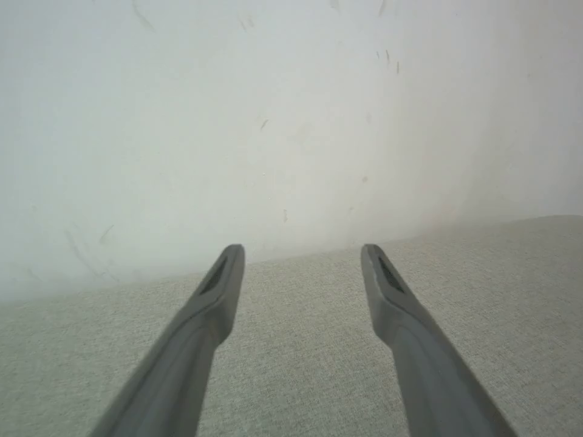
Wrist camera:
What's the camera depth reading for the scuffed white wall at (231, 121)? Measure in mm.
361 mm or so.
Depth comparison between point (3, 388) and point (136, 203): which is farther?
Point (136, 203) sits farther back.
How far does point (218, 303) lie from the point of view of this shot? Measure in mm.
Approximately 80 mm.
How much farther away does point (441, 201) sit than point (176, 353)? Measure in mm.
By about 456 mm.
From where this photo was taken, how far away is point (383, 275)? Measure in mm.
Somewhere near 89 mm.
